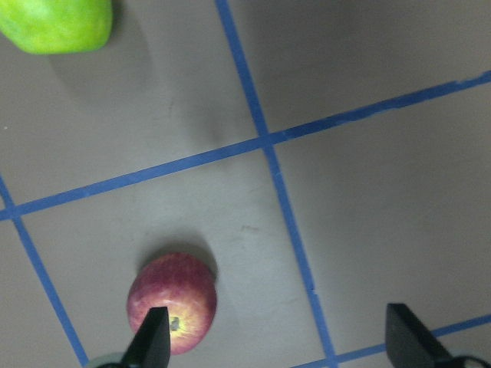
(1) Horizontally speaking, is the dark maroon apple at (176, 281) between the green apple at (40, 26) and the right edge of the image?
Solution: yes
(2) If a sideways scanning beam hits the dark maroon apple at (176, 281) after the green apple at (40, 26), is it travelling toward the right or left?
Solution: right
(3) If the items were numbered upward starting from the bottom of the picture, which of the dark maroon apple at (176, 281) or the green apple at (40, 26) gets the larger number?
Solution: the green apple
